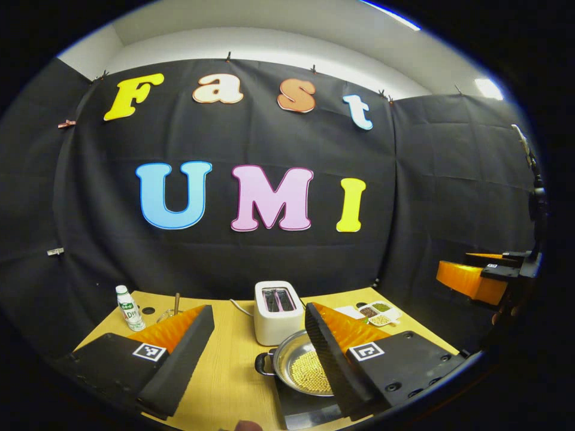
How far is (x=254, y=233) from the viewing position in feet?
2.729

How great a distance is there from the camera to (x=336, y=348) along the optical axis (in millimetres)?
73

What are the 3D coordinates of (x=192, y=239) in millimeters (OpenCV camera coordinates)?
(-409, 117, 752)

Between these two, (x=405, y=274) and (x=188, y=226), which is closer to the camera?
(x=188, y=226)

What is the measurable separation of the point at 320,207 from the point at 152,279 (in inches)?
35.28

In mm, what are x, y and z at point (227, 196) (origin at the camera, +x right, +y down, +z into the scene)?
(-252, -96, 783)

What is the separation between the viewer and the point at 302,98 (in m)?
0.837

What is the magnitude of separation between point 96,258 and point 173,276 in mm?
438

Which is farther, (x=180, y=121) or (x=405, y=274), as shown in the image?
(x=405, y=274)

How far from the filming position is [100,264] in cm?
56.5

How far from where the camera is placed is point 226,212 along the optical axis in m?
0.788

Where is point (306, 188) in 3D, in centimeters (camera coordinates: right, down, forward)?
(8.9, -14.2, 87.7)

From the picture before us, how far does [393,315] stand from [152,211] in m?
1.096

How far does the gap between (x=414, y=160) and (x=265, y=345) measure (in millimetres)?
1229

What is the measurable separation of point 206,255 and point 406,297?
1109 mm

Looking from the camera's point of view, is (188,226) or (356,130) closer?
(188,226)

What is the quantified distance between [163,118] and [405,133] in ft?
4.435

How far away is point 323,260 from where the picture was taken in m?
0.931

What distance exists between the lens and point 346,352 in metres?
0.068

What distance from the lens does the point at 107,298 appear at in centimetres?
56.9
